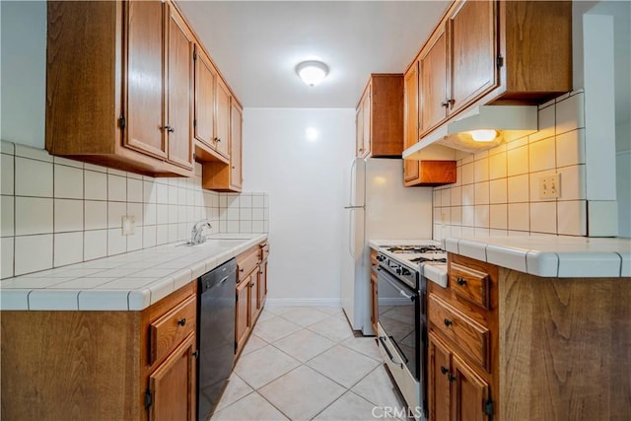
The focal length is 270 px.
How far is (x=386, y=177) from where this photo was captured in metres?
2.46

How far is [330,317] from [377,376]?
3.30 ft

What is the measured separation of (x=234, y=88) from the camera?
264 centimetres

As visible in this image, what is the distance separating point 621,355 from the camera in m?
0.77

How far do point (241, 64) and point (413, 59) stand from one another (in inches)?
55.2

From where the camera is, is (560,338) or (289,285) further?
(289,285)

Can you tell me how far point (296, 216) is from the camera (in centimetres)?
316

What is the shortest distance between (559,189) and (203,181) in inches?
103

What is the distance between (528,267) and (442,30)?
1618mm

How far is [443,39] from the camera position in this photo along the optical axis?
5.45ft

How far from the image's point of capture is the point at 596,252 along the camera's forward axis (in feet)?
2.29

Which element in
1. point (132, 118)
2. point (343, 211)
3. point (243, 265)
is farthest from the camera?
point (343, 211)

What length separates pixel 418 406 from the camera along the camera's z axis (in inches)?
51.4

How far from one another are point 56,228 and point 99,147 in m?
0.39

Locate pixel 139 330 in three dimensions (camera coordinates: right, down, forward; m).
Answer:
(-0.54, 0.37, 0.82)

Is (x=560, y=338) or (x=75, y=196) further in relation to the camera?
(x=75, y=196)

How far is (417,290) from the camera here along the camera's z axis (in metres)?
1.34

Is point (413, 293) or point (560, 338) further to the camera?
point (413, 293)

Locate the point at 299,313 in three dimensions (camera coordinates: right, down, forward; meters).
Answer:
(-0.18, 1.13, 2.94)

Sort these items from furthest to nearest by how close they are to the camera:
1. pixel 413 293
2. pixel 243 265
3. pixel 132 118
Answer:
pixel 243 265 > pixel 413 293 > pixel 132 118

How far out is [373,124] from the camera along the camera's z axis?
239cm

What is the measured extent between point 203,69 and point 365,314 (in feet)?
7.88

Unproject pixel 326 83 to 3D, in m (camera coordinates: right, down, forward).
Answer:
(0.11, -1.20, 2.52)
